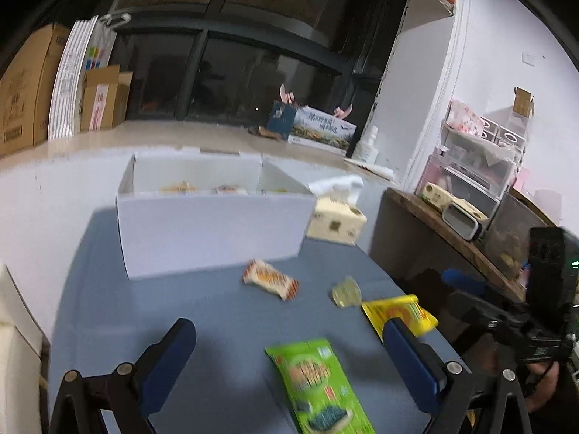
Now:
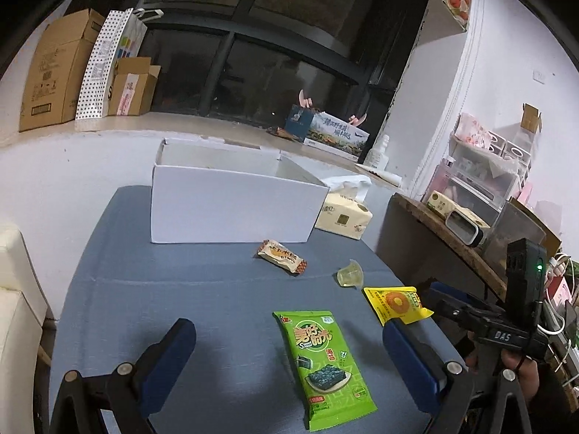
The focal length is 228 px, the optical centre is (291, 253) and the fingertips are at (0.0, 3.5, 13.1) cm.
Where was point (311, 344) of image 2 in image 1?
[308, 384]
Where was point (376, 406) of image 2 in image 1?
out of view
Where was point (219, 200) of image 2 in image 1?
[194, 226]
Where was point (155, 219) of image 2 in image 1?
[129, 255]
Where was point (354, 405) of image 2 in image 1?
out of view
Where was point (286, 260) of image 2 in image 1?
[275, 285]
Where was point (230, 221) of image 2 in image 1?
[209, 247]
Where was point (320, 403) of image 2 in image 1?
out of view
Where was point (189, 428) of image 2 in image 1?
out of view
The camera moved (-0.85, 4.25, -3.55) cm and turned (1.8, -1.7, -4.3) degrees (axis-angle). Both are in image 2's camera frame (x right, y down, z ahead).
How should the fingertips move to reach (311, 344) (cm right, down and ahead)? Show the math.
In image 1: (308, 384)
Lens distortion: too large to triangulate
Depth: about 23.7 cm
Right of the camera: about 2.2 cm
Down from the camera: about 10.0 cm
From the fingertips = (right, down, depth) - fingertips = (2.2, 10.0, 23.7) - (0.0, 3.5, 13.1) = (2.2, 6.5, 10.6) cm
Would the fingertips close on that exact spot? no
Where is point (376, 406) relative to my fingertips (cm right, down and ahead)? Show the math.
In image 1: out of view, so can't triangulate
Depth: about 18.9 cm
Right of the camera: about 9.0 cm
Down from the camera: about 16.3 cm
From the fingertips = (right, down, depth) - fingertips = (9.0, 16.3, 18.9) - (0.0, 3.5, 13.1) = (9.0, 12.8, 5.8) cm
Would the fingertips close on that exact spot? no
